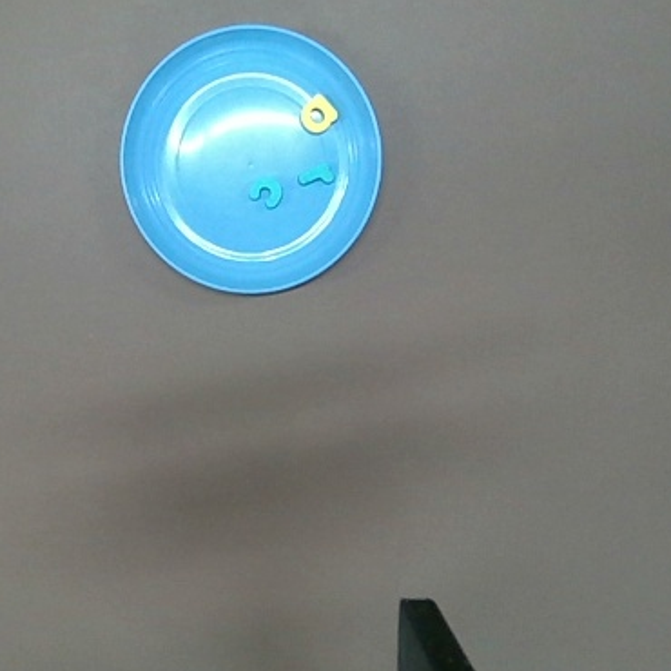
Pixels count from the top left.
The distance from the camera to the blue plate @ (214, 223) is 55.4 cm.
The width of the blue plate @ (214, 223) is 19.8 cm.
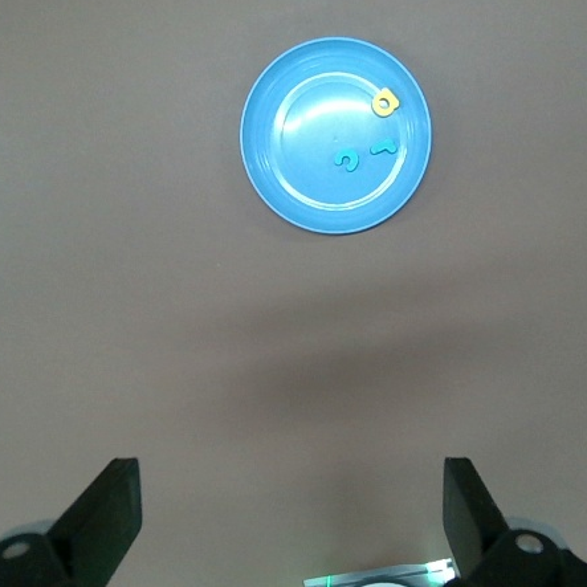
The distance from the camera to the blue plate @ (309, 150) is 54.8 cm.
